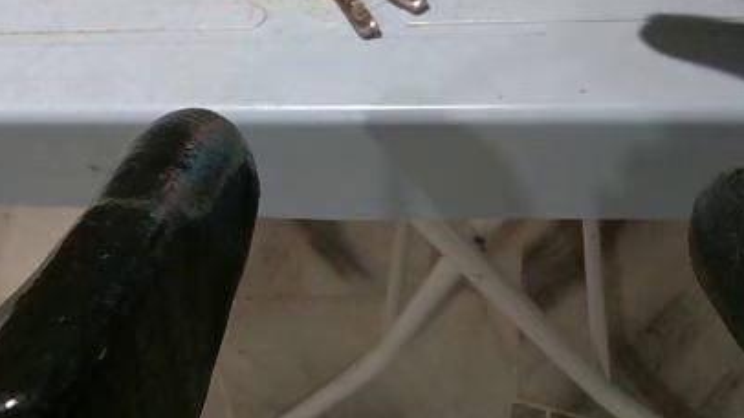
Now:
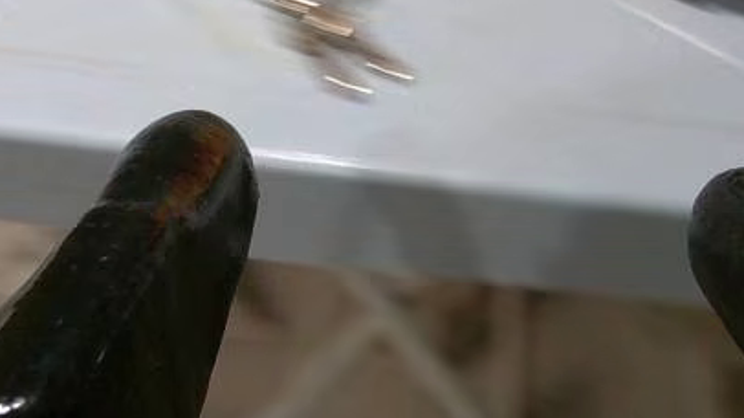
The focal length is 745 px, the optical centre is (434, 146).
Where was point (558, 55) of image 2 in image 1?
out of view
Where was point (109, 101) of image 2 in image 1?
[121, 72]
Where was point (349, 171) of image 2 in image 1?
[373, 115]
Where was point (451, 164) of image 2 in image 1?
[483, 94]
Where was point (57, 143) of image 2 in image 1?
[73, 121]
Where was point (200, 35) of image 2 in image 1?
out of view
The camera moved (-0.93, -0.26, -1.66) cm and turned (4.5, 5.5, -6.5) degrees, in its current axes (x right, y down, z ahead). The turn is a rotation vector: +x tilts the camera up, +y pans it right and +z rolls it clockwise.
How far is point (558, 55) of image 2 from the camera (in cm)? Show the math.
Match in image 1: out of view, so can't triangulate
Depth by eye ≈ 22.9 cm
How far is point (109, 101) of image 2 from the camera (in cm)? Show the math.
Match in image 1: (121, 72)
Lens distortion: small
Corrected for the turn = (121, 72) rotated by (-4.5, -5.5, 6.5) degrees = (43, 88)
Shift in x = 43 - 109 = -66 px
Pixels from centre = 43 - 434 = -391 px
Depth = (focal length · move right - pixels from centre · move ahead) / shift = (745 · (-0.93) - (-391) · (-1.66)) / (-66) = (-692.85 - 649.06) / (-66) = -1341.91 / (-66) = 20.3 cm
